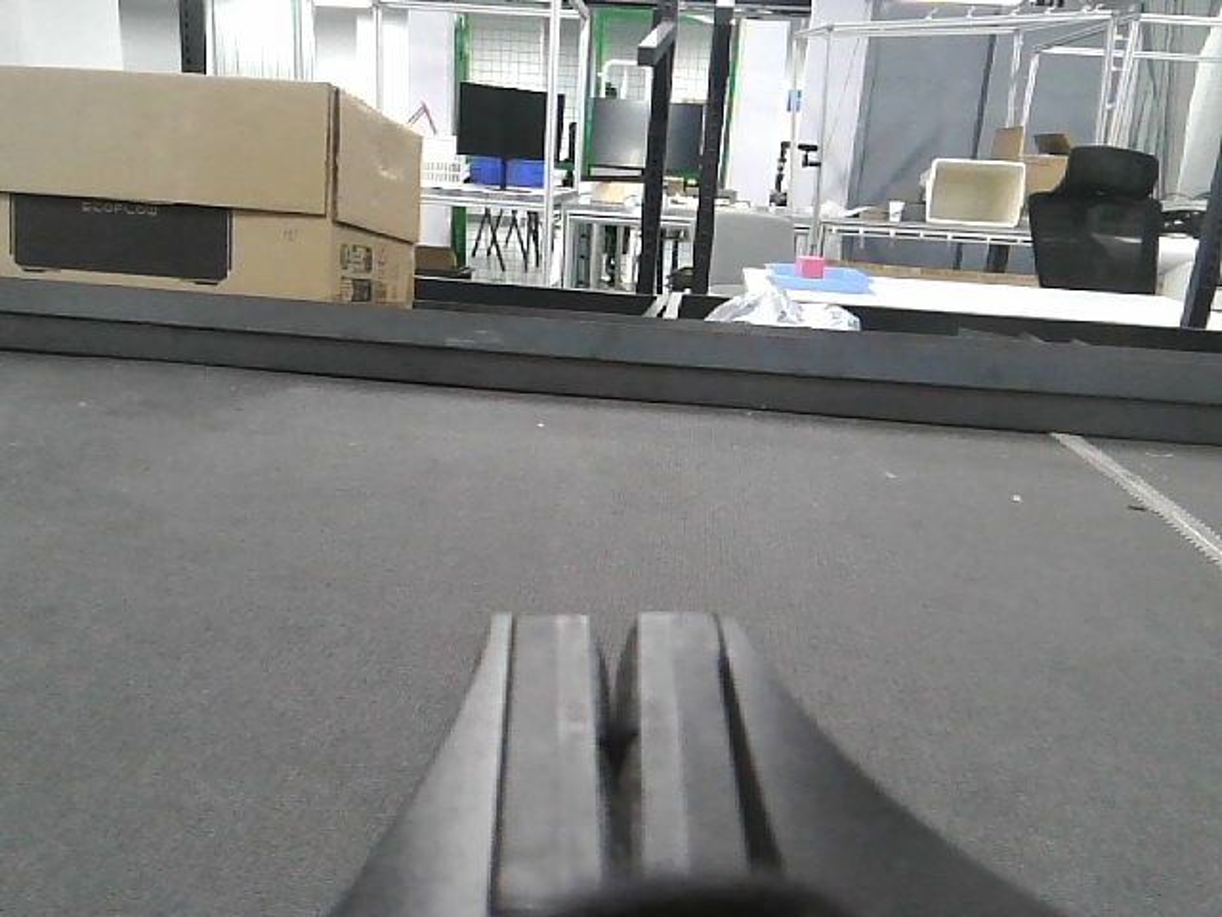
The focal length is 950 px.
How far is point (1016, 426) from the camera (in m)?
0.911
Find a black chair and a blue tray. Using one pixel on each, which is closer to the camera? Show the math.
Black chair: pixel (1079, 201), depth ≈ 258.8 cm
Blue tray: pixel (821, 281), depth ≈ 215.0 cm
Compare the depths: 215.0 < 258.8
Closer: blue tray
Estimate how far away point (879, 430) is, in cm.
88.6
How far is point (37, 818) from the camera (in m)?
0.335
